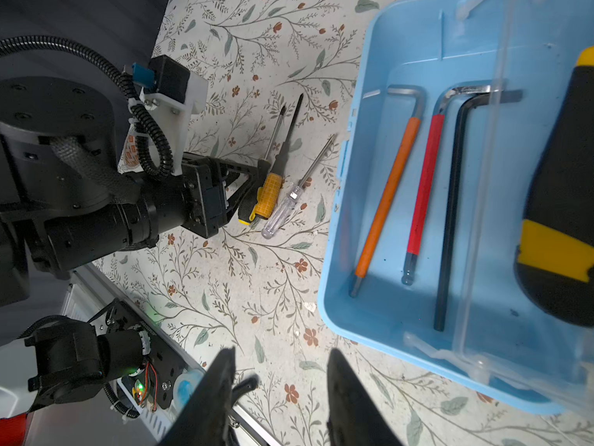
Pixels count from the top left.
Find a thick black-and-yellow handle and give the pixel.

582,189

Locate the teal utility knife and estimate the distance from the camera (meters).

not found

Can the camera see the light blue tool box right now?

yes

